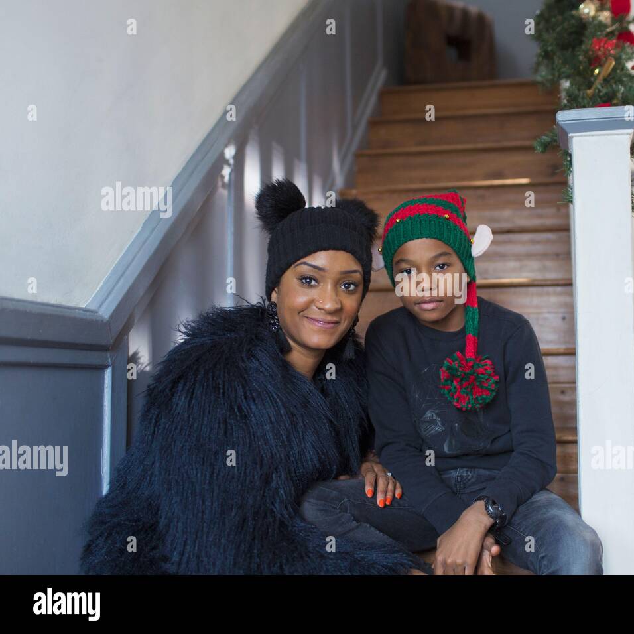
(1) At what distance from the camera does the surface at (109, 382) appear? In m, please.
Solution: 1.76
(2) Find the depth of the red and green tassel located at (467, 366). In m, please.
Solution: 1.75
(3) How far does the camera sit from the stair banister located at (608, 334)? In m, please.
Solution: 1.62
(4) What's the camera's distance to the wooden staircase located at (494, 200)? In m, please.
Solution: 2.92
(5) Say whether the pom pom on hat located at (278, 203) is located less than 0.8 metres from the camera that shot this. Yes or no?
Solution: No
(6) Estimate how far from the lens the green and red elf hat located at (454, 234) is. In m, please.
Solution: 1.78
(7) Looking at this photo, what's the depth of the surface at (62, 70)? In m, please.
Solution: 1.68
